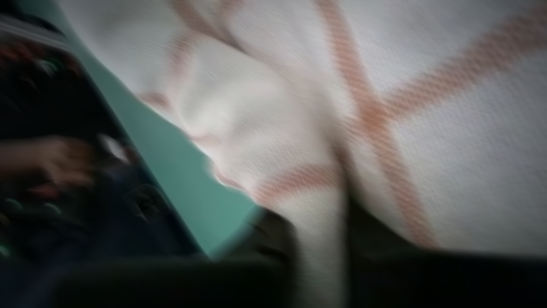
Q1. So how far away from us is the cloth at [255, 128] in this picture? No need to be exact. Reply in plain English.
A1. Maybe 4 inches.

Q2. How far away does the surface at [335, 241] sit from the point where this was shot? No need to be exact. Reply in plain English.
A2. It's 3 inches away.

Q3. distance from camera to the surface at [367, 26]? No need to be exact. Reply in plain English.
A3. 3 inches.

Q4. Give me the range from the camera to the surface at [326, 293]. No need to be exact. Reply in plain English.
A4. Estimated at 3 inches.

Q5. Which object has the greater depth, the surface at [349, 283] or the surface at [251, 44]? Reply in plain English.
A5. The farther one is the surface at [251, 44].

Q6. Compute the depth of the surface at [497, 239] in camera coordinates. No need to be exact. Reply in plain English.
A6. The camera is 3 inches from the surface at [497, 239].

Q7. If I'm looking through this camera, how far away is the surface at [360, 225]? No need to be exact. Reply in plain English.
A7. The surface at [360, 225] sits about 3 inches away.

